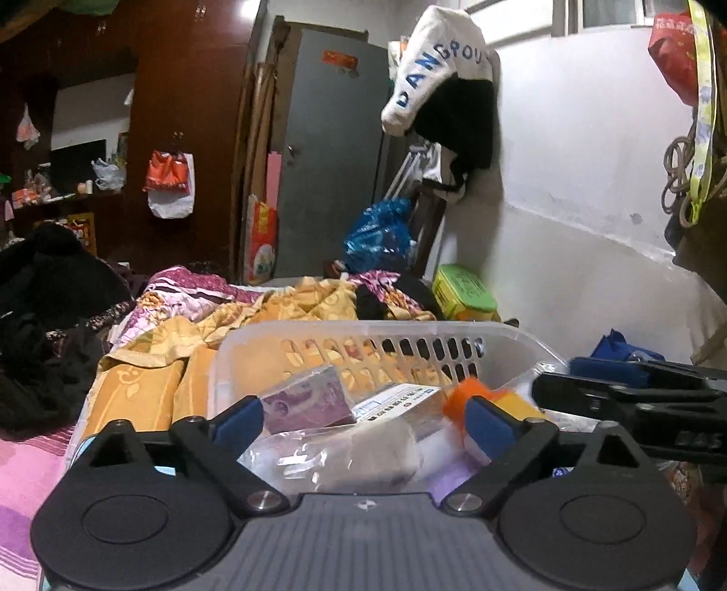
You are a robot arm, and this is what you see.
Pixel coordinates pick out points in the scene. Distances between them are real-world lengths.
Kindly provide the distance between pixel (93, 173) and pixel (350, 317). ~222 cm
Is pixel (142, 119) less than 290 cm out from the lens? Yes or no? Yes
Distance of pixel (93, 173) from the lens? ~165 cm
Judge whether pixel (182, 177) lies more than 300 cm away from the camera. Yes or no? No
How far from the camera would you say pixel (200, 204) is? ~193 cm
